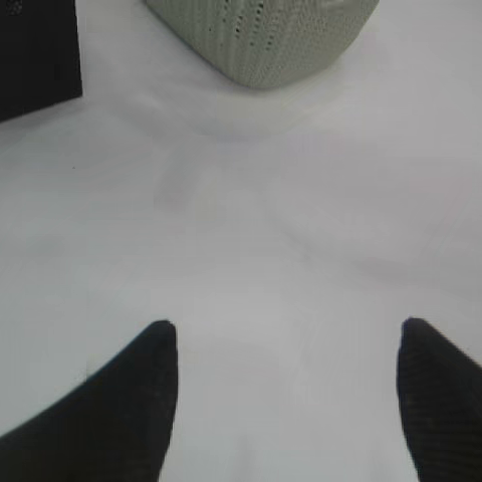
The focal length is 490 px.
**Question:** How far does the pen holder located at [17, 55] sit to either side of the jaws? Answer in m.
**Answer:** left by 0.147 m

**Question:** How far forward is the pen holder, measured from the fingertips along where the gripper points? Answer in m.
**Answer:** 0.185 m

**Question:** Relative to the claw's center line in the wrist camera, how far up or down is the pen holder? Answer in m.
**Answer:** up by 0.061 m

